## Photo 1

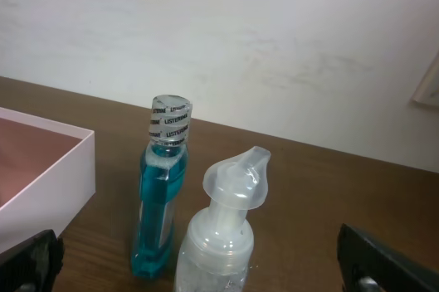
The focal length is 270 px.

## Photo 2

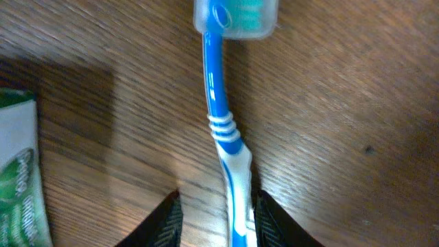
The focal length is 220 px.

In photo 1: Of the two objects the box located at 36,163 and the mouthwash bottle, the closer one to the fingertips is the mouthwash bottle.
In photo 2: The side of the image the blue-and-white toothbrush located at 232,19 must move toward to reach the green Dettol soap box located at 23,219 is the left.
